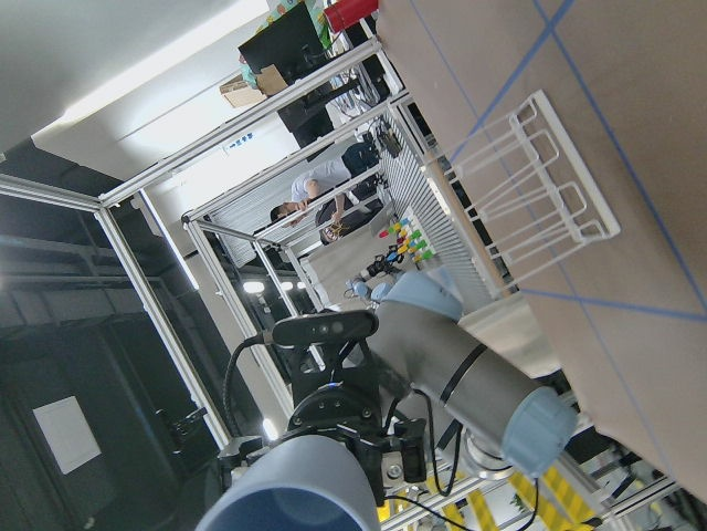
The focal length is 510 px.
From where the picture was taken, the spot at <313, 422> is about 37.9 cm away.
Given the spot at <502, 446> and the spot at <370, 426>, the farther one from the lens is the spot at <502, 446>.
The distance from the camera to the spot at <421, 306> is 50.2 cm.
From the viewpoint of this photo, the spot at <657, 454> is 103.4 cm away.
